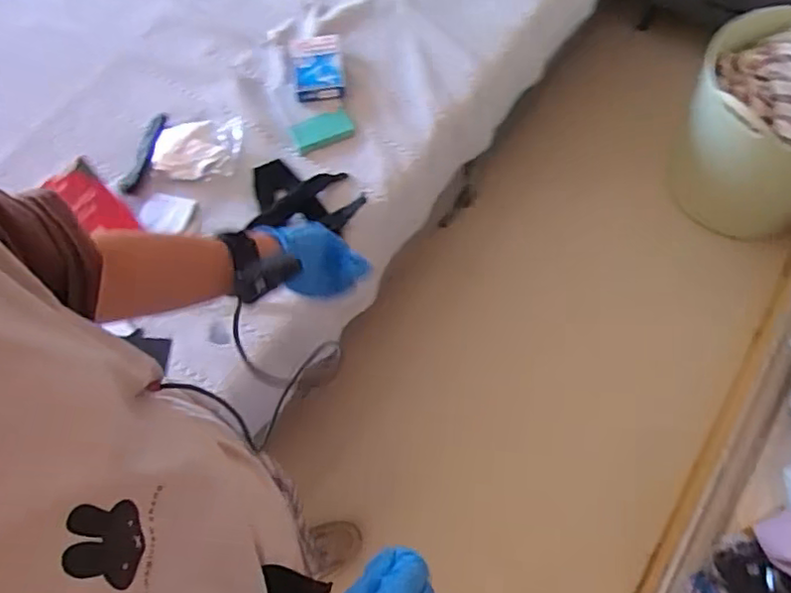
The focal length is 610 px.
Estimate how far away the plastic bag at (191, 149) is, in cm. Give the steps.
Edge pixels: (152, 155), (242, 146)
True size ≈ 18.3 cm
Size in pixels = √((242 - 152)² + (155 - 146)²) = 90 px
Distance from the camera = focal length × true size / size in pixels = 610 × 18.3 / 90 = 124.0 cm
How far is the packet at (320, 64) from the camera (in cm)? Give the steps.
Edge pixels: (312, 36), (321, 101)
True size ≈ 14.0 cm
Size in pixels = √((321 - 312)² + (101 - 36)²) = 66 px
Distance from the camera = focal length × true size / size in pixels = 610 × 14.0 / 66 = 129.4 cm
